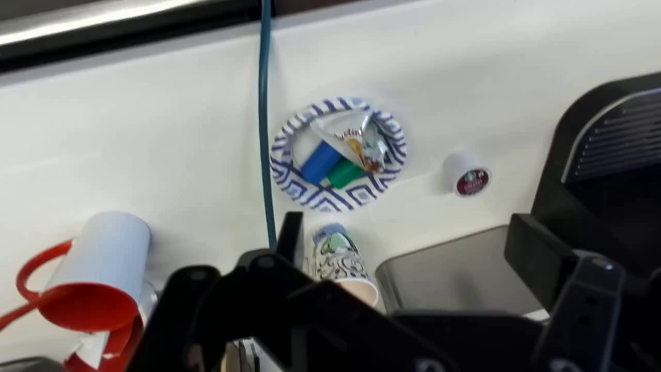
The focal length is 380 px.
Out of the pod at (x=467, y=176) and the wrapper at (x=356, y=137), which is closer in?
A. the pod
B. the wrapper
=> B
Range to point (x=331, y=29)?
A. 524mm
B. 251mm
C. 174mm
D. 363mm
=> D
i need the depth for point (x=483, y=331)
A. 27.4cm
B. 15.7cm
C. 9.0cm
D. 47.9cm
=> C
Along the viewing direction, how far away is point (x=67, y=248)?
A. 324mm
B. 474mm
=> B
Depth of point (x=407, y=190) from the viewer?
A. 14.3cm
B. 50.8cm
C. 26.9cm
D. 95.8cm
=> B
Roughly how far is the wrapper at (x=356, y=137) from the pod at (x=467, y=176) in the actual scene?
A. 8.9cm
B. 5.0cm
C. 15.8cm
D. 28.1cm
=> C
